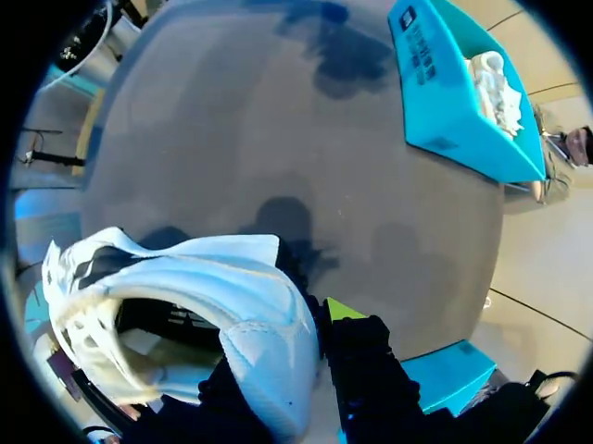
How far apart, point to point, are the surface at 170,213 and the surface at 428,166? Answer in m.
0.395 m
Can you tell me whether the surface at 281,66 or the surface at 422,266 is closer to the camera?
The surface at 281,66
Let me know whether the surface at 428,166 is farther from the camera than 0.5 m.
No
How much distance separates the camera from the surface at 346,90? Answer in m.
0.230 m
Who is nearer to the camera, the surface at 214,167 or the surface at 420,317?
The surface at 214,167
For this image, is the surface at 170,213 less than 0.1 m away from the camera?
No
